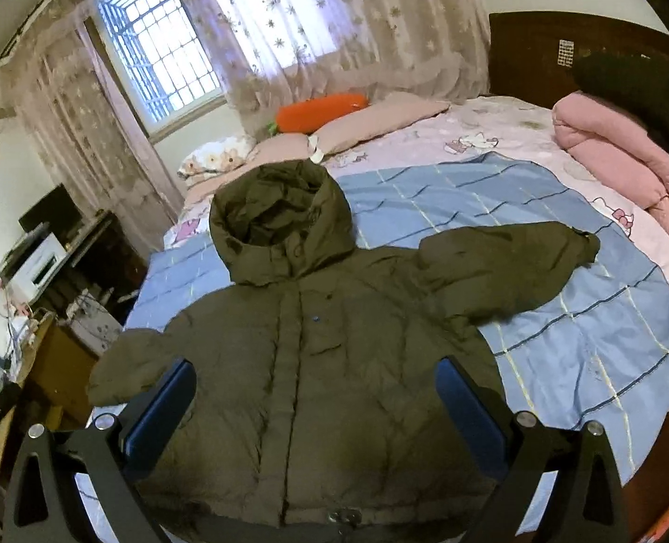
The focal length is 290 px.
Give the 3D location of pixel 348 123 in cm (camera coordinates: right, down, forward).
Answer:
(7.2, -69.2, 123.3)

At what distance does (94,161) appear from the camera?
49.05 inches

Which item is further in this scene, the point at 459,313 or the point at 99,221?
the point at 99,221

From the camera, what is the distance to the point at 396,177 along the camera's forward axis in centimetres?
82.3

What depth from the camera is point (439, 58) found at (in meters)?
1.259

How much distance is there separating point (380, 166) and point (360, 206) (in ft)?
0.864

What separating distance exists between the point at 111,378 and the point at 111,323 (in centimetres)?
114.6

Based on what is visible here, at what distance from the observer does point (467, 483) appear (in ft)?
0.689

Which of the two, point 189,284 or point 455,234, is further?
point 189,284

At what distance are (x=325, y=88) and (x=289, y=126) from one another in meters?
0.311

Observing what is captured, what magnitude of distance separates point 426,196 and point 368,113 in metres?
0.811

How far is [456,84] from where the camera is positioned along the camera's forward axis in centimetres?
134.6

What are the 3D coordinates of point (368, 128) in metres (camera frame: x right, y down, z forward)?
(0.159, -0.640, 1.187)

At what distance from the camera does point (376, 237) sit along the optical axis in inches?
25.37

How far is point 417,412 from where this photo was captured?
30.5cm

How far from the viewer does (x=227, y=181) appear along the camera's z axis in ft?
4.037

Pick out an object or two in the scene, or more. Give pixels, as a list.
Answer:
- rolled pink quilt (620,150)

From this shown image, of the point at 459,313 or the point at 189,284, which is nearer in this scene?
the point at 459,313
